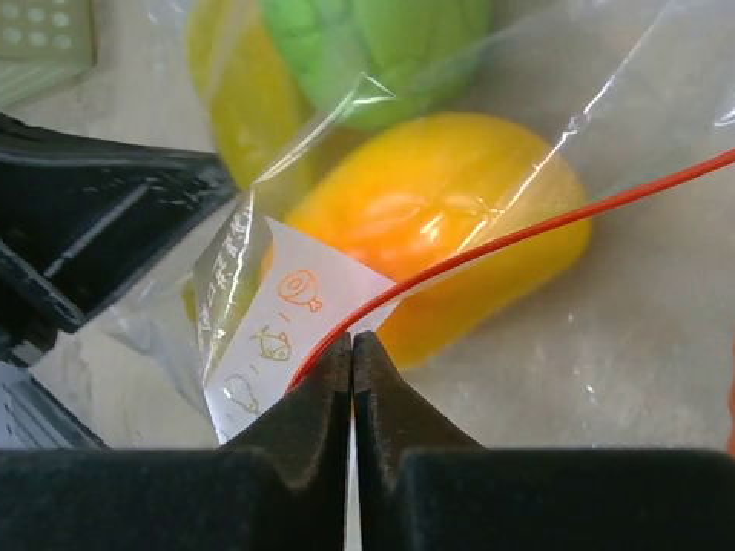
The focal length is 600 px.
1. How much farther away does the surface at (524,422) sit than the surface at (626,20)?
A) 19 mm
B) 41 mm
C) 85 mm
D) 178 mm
B) 41 mm
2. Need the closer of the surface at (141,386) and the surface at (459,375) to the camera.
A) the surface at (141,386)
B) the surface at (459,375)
B) the surface at (459,375)
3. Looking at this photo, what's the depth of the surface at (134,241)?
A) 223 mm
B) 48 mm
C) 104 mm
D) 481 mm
A) 223 mm
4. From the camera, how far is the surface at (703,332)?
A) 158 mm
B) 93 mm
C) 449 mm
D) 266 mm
A) 158 mm
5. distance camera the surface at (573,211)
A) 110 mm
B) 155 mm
B) 155 mm
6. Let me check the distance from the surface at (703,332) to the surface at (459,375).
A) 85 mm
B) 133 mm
A) 85 mm
